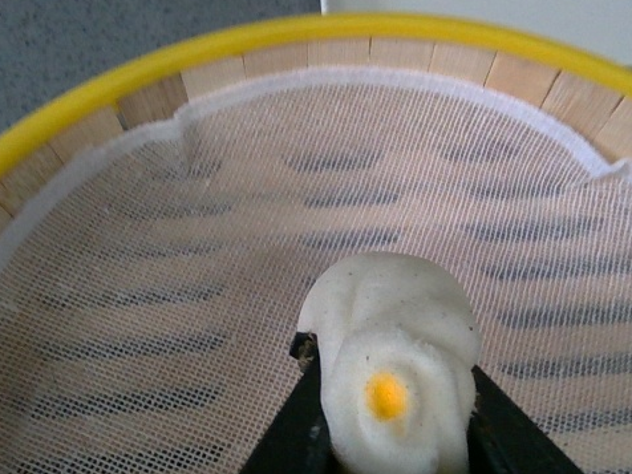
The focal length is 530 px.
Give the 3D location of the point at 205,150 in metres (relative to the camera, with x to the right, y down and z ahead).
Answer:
(-0.031, -0.024, 0.149)

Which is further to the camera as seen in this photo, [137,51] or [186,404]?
[137,51]

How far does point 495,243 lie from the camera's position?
147mm

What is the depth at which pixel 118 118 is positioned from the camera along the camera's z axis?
0.134 m

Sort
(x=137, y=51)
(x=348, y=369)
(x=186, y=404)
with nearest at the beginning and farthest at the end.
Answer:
(x=348, y=369) → (x=186, y=404) → (x=137, y=51)

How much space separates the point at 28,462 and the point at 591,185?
0.158m

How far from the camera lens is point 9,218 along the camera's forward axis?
124 mm

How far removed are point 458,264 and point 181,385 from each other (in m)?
0.079

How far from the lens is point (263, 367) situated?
0.129 m

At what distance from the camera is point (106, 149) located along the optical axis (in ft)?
0.448

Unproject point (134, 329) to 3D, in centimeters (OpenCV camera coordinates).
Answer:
(-4.5, 2.3, 13.3)

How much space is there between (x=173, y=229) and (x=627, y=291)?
4.89 inches

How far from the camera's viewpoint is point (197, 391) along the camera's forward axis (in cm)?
12.7

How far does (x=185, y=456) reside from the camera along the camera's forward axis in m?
0.119

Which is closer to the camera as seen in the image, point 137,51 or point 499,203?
point 499,203

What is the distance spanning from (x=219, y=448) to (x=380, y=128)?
0.098m

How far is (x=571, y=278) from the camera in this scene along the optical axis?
141 millimetres

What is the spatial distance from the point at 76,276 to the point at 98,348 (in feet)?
0.063

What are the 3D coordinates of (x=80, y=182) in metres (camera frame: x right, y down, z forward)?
(-0.059, -0.013, 0.135)

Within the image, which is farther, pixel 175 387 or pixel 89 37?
pixel 89 37

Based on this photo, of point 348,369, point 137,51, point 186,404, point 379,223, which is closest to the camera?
point 348,369

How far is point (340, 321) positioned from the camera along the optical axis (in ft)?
0.270
